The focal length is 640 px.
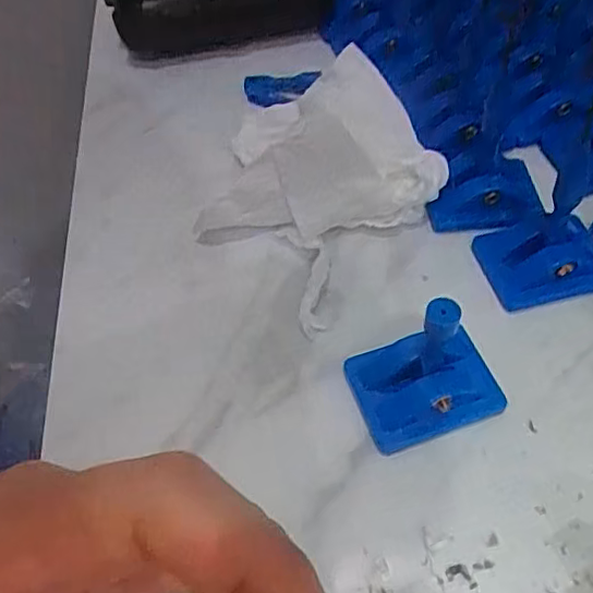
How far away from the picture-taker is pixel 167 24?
0.314 meters

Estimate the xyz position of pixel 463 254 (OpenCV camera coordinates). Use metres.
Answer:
(0.064, -0.016, 0.242)

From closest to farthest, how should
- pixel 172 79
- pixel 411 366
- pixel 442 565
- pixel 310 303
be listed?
pixel 442 565 < pixel 411 366 < pixel 310 303 < pixel 172 79

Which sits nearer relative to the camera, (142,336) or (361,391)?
(361,391)

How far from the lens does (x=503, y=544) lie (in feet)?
0.602

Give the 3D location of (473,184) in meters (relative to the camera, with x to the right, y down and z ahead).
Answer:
(0.069, -0.043, 0.247)

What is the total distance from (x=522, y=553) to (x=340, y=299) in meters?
0.102

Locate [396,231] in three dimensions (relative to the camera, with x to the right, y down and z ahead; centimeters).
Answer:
(3.9, -2.6, 25.0)

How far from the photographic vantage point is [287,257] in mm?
244

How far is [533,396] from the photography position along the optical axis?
0.209 metres

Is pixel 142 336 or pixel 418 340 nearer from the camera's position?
pixel 418 340

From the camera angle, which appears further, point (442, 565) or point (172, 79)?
point (172, 79)

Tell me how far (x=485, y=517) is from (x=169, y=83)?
24.8cm

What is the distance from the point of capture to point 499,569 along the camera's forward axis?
0.589ft

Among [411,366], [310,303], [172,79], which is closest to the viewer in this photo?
[411,366]

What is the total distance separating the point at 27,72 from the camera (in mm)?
419

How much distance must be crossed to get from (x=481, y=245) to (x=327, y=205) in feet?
0.200

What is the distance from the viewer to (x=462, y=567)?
18.0 cm

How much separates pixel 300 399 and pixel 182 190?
0.111m

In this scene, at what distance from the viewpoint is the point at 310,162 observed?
0.236 metres

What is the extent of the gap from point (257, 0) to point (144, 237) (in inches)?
5.35

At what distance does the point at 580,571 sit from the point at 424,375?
0.069 meters

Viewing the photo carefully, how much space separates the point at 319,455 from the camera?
202 millimetres
